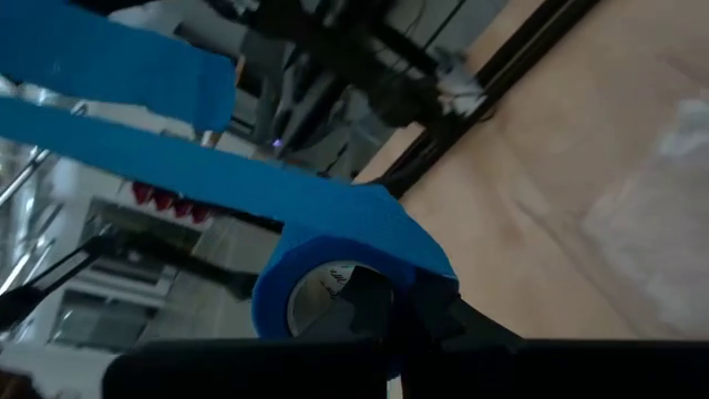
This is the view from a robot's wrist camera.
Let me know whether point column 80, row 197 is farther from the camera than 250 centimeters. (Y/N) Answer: Y
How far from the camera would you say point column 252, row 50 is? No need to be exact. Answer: 237 centimeters
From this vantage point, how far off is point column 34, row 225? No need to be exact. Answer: 464 centimeters
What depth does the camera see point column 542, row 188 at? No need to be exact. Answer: 46 centimeters
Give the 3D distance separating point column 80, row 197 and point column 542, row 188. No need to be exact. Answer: 595 centimeters
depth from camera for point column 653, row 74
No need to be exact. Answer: 40 centimeters
